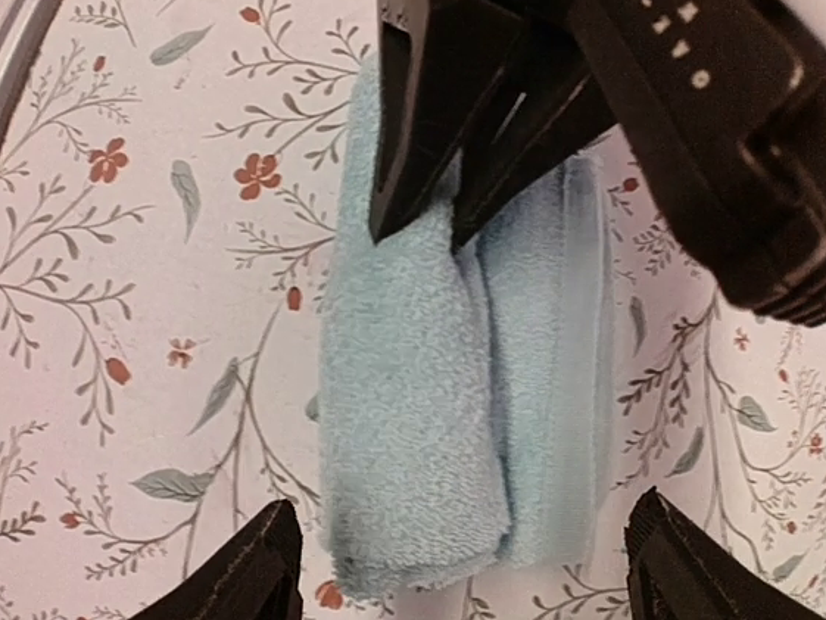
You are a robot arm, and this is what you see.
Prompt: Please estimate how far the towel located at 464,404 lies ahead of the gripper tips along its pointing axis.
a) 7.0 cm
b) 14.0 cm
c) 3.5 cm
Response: c

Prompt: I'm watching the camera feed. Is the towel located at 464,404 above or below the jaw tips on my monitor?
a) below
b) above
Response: b

